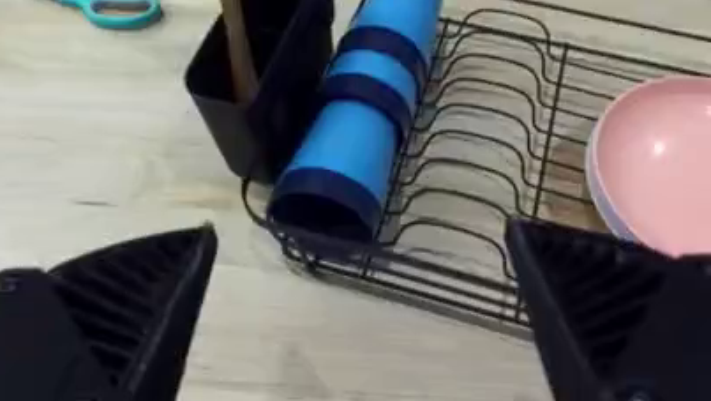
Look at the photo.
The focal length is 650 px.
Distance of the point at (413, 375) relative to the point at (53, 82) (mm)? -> 408 mm
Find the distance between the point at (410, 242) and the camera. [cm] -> 49 cm
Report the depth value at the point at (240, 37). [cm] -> 44 cm
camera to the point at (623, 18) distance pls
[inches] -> 24 in
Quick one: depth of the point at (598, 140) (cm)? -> 46 cm
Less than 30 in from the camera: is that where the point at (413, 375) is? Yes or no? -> Yes
